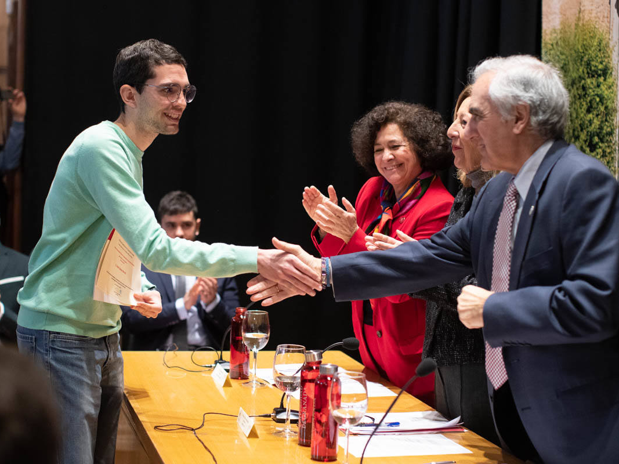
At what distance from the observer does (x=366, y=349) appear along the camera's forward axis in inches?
107

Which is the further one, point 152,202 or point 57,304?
point 152,202

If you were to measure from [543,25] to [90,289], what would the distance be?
2.56 metres

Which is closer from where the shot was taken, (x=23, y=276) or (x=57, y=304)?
(x=57, y=304)

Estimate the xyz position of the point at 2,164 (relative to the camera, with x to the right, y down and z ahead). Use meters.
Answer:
(-2.00, -0.44, 4.52)

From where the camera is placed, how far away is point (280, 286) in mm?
2290

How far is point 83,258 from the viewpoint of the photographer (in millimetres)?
1982

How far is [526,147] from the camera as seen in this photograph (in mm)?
1658

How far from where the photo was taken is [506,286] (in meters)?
1.64

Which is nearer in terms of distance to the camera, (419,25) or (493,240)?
(493,240)

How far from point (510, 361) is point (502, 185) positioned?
0.48m

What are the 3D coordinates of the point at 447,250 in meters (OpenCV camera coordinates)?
(0.40, 0.05, 2.00)

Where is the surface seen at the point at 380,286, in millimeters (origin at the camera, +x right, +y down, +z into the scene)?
(209, 160, 2031)

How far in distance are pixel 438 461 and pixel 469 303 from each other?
423mm

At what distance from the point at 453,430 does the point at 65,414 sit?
1089 mm

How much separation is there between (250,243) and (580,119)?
2.70m

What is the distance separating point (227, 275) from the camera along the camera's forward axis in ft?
6.85

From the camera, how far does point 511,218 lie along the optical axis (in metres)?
1.68

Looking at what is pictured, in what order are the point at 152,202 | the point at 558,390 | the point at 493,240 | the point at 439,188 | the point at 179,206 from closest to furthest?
the point at 558,390
the point at 493,240
the point at 439,188
the point at 179,206
the point at 152,202

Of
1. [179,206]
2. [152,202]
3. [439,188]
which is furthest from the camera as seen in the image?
[152,202]

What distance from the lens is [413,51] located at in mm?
4517

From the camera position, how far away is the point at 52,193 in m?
2.02

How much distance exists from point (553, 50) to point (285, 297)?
6.24ft
